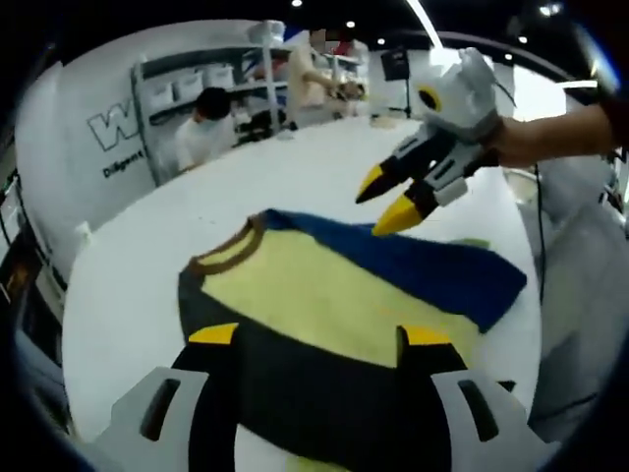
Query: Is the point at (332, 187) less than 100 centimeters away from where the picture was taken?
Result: yes
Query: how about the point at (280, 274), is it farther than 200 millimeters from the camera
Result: yes
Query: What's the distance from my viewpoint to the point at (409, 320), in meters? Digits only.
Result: 0.189
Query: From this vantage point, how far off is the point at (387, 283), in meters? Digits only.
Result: 0.231
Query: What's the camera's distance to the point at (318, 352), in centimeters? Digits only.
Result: 17.2
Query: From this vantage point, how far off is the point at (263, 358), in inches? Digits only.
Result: 6.6
